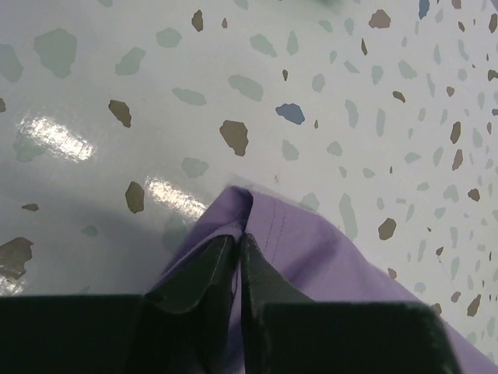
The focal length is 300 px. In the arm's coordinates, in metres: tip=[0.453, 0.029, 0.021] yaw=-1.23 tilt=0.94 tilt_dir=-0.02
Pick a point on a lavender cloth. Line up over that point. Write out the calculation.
Lavender cloth: pixel (310, 252)
Going straight down, the gripper lands at: (228, 236)
Offset right in the image ≈ 0.051 m
Offset up in the image ≈ -0.012 m
Image right, in the arm's axes = (cos(yaw), sin(yaw)) = (cos(-1.23), sin(-1.23)) = (0.334, -0.942)
Image up, in the arm's axes = (-sin(yaw), cos(yaw)) = (0.942, 0.334)
Move = offset right * image right + offset up * image up = 0.051 * (0.334, -0.942) + (-0.012) * (0.942, 0.334) = (0.006, -0.052) m
Target = tip + move = (0.453, 0.029) + (0.006, -0.052) = (0.459, -0.023) m
Distance to move = sqrt(0.006^2 + (-0.052)^2) = 0.052 m
Lined up before the move (within 0.02 m)? 0.052 >= 0.02, so no
